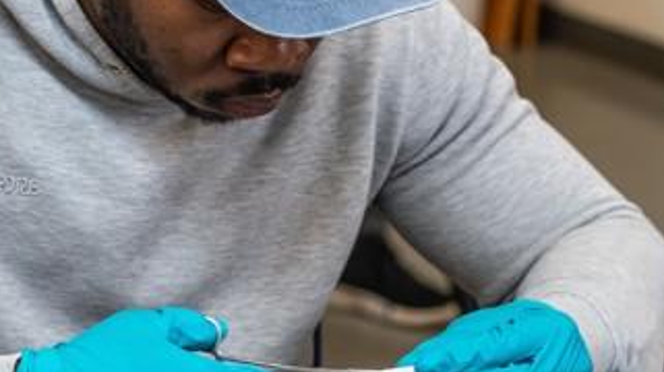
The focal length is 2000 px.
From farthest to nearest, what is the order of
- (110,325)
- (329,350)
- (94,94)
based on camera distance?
(329,350) > (94,94) > (110,325)

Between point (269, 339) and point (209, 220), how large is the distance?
12 centimetres

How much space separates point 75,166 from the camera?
1514mm

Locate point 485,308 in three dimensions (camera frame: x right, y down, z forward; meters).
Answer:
(0.12, 0.10, 1.56)

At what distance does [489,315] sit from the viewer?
4.74 feet

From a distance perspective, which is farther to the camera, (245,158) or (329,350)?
(329,350)

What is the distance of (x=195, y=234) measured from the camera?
62.3 inches

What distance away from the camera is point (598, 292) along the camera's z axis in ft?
4.99

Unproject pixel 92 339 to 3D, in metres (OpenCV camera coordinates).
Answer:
(-0.15, 0.10, 1.26)

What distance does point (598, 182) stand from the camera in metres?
1.67

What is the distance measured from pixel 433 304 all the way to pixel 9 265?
209 centimetres

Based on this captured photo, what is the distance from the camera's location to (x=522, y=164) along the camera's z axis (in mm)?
1663

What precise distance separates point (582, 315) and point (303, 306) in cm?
27

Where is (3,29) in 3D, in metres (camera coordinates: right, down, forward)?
(-0.25, -0.12, 1.49)

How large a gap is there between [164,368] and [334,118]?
1.39ft

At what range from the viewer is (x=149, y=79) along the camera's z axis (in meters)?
1.46

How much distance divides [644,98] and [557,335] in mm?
3546

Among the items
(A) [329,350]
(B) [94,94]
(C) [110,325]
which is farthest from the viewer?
(A) [329,350]

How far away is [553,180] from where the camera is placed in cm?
166

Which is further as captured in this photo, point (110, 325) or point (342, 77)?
point (342, 77)

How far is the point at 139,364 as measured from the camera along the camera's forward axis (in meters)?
1.24

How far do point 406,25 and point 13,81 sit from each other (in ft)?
1.12

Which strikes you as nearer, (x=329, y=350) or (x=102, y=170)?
(x=102, y=170)
